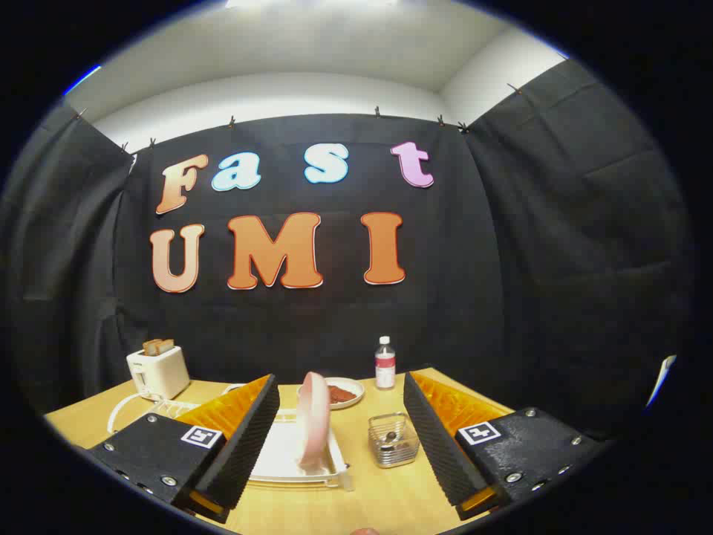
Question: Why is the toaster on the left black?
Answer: The toaster isn't black; it's white or cream-colored.

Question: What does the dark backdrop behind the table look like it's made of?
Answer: It looks like black fabric, hung up with clips.

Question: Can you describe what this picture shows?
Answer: A fisheye view past two black and orange gripper fingers shows a wooden table with a toaster, a pink plate standing in a white rack, a wire basket and a bottle, in front of a black curtain with colorful letters on it.

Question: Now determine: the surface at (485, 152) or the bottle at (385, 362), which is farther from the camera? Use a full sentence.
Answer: Between the surface at (485, 152) and the bottle at (385, 362), the more distant from the lens is the surface at (485, 152).

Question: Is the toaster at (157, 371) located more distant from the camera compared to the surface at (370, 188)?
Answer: No

